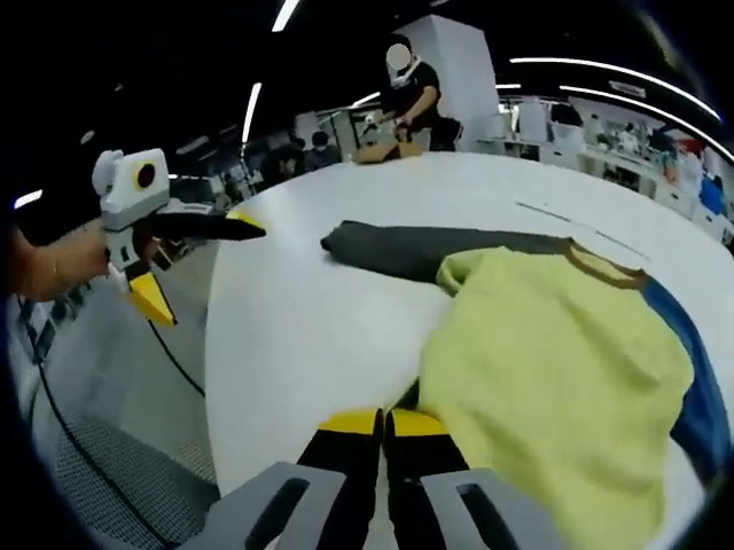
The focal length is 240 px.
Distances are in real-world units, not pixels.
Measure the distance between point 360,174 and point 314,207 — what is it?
0.41 metres

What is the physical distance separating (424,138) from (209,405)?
1.54 m

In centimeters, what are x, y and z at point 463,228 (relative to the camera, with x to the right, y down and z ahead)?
(12.7, -9.9, 34.1)

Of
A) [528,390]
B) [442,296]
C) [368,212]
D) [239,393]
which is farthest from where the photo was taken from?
[368,212]

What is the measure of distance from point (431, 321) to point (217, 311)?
0.30 metres

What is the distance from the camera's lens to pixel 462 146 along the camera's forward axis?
2.13 m

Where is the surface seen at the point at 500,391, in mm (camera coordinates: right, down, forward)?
(70, 55, 120)

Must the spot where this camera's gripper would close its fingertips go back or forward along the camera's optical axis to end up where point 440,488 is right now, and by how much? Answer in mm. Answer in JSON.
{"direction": "back", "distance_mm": 79}

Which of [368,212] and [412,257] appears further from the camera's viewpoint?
[368,212]

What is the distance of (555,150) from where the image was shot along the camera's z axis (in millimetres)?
1420

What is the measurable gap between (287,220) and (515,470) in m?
0.66

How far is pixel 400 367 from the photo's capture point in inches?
7.10

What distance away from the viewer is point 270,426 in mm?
154

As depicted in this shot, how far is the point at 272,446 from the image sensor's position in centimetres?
14.1

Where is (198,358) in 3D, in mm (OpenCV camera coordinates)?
(-222, 78, 233)

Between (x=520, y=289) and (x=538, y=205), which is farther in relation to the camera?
(x=538, y=205)

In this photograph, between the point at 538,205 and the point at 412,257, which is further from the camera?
the point at 538,205

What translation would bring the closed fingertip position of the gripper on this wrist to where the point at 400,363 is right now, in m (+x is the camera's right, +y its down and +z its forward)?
(0.006, -0.002, 0.056)

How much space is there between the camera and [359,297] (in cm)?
26.1

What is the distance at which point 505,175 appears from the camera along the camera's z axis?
585mm

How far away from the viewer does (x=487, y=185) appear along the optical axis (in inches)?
20.46

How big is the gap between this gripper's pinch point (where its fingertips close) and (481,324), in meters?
0.07

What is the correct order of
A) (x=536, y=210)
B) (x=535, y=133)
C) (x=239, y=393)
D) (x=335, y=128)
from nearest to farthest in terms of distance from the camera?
(x=239, y=393), (x=536, y=210), (x=535, y=133), (x=335, y=128)

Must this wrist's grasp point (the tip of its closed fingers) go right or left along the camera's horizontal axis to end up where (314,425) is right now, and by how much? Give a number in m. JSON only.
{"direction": "left", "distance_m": 0.057}

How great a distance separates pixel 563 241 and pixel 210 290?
575mm

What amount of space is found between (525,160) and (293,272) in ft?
3.32

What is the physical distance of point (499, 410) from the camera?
0.11 meters
